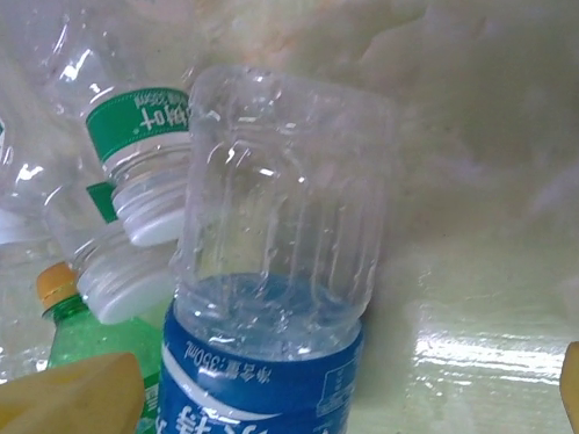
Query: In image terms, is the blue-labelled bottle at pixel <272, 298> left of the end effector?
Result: Yes.
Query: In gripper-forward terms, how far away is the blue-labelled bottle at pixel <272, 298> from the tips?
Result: 4.1 cm.
